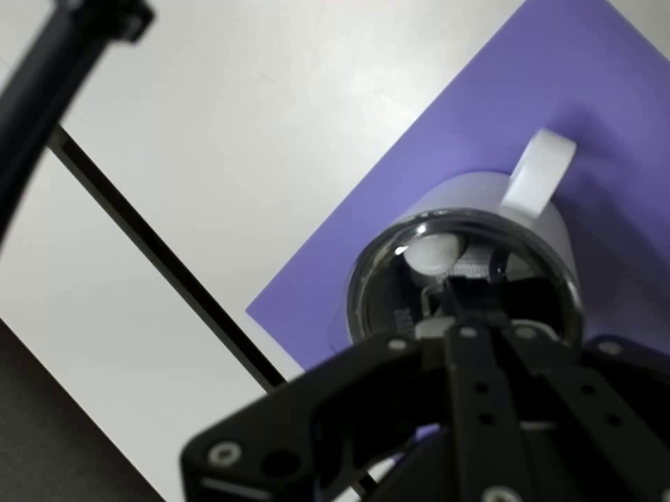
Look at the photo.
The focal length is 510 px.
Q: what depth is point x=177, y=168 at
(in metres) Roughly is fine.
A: 0.33 metres
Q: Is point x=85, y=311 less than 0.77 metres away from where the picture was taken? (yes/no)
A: yes
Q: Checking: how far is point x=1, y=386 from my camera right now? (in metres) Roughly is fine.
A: 0.43 metres
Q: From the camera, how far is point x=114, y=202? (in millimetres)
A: 365 millimetres
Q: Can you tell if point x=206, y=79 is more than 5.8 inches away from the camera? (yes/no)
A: yes
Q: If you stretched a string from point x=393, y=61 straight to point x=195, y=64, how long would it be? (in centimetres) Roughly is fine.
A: 12 centimetres
